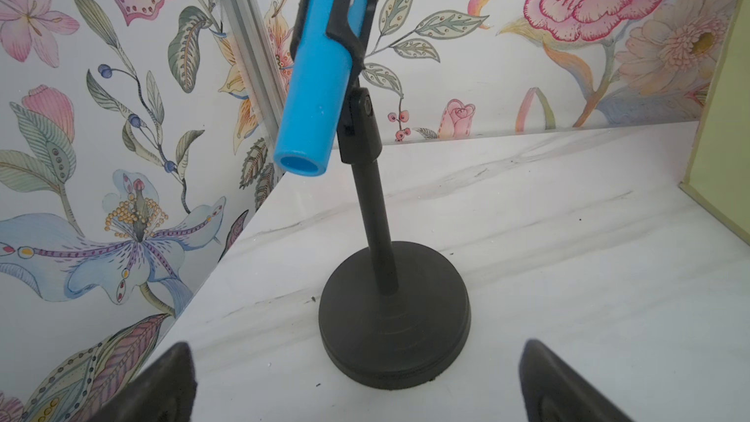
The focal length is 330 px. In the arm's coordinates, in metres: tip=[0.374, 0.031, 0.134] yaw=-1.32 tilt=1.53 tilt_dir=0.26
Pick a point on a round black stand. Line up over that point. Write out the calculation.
Round black stand: pixel (393, 339)
Going straight down, the gripper lands: below the image
Gap right in the image ≈ 0.004 m
Gap up in the image ≈ 0.089 m
Image right, in the arm's axes = (cos(yaw), sin(yaw)) = (cos(-1.32), sin(-1.32)) = (0.248, -0.969)
Image up, in the arm's axes = (-sin(yaw), cos(yaw)) = (0.969, 0.248)
Move = gap right × image right + gap up × image up = 0.004 × (0.248, -0.969) + 0.089 × (0.969, 0.248) = (0.087, 0.018) m
New position = tip + move = (0.374, 0.031) + (0.087, 0.018) = (0.461, 0.049) m
Length of the move = √(0.087² + 0.018²) = 0.089 m
Lined up to begin with (within 0.02 m)? 0.089 ≥ 0.02, so no
